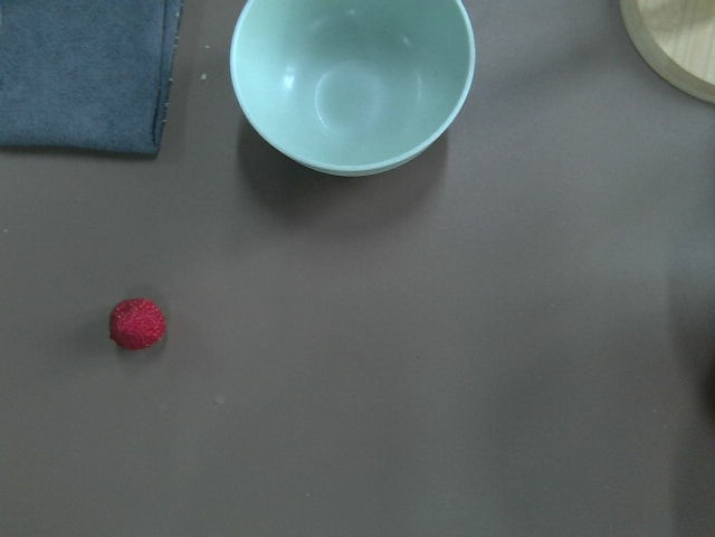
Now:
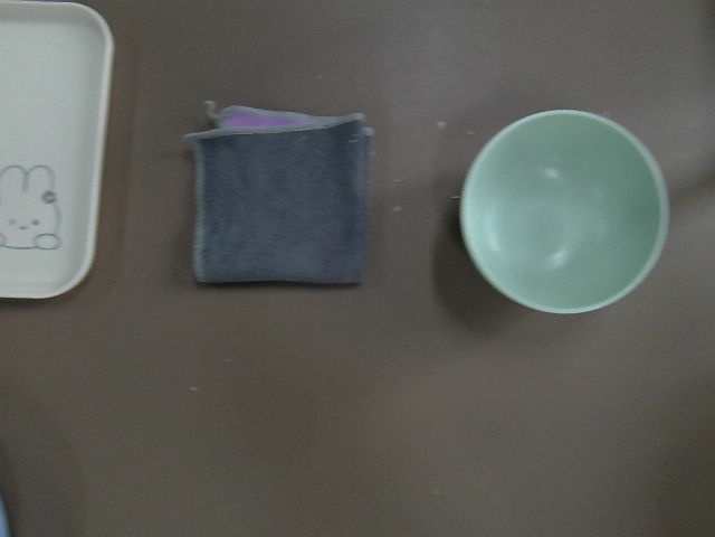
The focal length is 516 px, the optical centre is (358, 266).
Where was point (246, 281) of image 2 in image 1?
[31, 146]
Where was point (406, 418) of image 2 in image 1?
[187, 307]
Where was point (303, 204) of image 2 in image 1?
[96, 63]
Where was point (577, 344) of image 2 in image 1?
[394, 234]
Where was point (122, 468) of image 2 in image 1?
out of view
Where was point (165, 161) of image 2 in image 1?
out of view
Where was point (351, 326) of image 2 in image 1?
[138, 200]
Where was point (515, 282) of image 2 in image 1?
[309, 148]
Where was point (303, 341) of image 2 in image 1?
[84, 214]
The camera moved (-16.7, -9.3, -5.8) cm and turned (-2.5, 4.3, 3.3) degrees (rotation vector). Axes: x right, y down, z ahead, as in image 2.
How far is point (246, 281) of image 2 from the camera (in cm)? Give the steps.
Match in image 1: (31, 146)
Lens distortion: small
Corrected for the turn = (31, 146) rotated by (2.5, -4.3, -3.3) degrees = (-38, 136)
Disparity in x = -38 - 246 = -284 px
Pixels from centre = -38 - 358 = -396 px
Depth = (focal length · move right - pixels from centre · move ahead) / disparity = (516 · (-16.7) - (-396) · (-5.8)) / (-284) = (-8617.2 - 2296.8) / (-284) = -10914 / (-284) = 38.4 cm
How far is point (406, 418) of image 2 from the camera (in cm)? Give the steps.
Match in image 1: (187, 307)
Lens distortion: small
Corrected for the turn = (187, 307) rotated by (2.5, -4.3, -3.3) degrees = (146, 296)
Disparity in x = 146 - 406 = -260 px
Pixels from centre = 146 - 358 = -212 px
Depth = (focal length · move right - pixels from centre · move ahead) / disparity = (516 · (-16.7) - (-212) · (-5.8)) / (-260) = (-8617.2 - 1229.6) / (-260) = -9846.8 / (-260) = 37.9 cm
